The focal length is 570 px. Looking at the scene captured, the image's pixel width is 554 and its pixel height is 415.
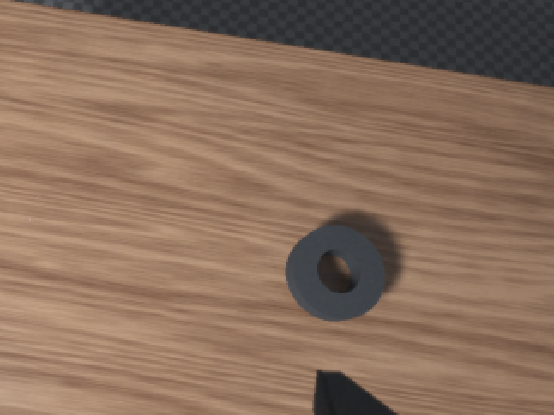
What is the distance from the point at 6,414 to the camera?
36.3 cm

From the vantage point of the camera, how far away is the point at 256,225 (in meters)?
0.444

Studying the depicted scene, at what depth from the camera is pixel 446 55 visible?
4.525ft

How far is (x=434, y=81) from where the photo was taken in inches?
20.54

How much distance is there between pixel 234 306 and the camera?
423 millimetres

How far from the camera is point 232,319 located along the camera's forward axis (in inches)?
16.52

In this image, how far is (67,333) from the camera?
1.269ft
